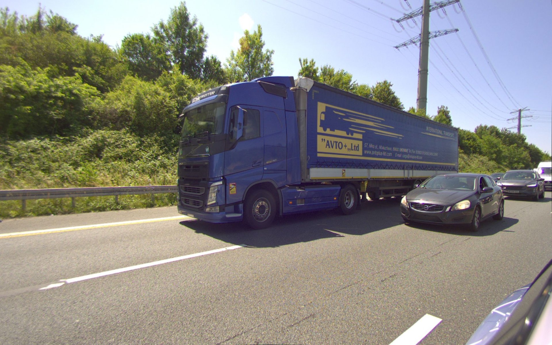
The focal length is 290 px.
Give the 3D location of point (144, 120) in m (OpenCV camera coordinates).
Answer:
(-7.51, -2.77, 16.72)

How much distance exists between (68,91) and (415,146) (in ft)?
57.7

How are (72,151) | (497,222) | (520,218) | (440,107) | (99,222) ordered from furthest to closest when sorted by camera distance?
(440,107), (72,151), (520,218), (497,222), (99,222)

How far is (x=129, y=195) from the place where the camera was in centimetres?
1149

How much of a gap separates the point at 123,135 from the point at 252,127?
10.5 m

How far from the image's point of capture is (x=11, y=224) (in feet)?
24.2

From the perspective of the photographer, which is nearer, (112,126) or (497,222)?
(497,222)

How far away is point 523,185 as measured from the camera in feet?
50.0

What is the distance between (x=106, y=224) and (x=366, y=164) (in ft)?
27.5

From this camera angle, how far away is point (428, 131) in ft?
45.8

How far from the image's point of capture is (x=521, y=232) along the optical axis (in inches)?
275

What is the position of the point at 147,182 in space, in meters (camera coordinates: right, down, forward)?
(-5.94, 0.64, 13.56)

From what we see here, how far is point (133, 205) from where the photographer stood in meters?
10.7

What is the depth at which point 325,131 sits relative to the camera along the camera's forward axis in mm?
8746

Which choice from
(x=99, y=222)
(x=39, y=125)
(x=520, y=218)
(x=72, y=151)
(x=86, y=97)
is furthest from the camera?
(x=86, y=97)

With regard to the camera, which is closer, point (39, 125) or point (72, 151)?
point (72, 151)

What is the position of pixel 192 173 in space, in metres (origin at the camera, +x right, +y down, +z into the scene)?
(-2.18, 0.11, 7.77)

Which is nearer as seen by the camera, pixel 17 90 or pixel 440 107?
pixel 17 90

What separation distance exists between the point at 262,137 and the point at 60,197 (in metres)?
7.72

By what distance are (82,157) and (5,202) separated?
4.33 m

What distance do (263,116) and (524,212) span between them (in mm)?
10264

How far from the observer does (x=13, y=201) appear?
8.98 meters

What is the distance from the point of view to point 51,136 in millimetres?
13445
